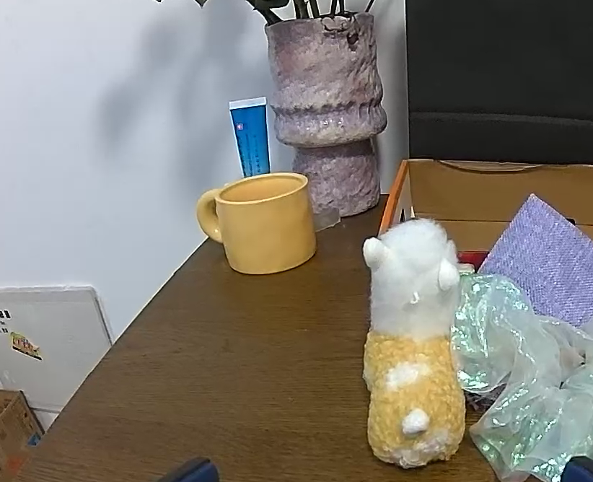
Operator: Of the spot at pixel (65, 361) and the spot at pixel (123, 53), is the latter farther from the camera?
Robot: nope
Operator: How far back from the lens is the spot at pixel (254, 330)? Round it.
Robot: It's 45 centimeters away.
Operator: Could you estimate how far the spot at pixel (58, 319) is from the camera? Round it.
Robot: Maybe 102 centimeters.
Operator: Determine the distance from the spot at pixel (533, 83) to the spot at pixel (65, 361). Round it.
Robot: About 102 centimeters apart.
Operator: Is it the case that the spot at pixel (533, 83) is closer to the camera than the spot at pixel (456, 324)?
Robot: nope
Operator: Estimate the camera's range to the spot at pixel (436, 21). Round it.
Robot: Its depth is about 53 centimeters.
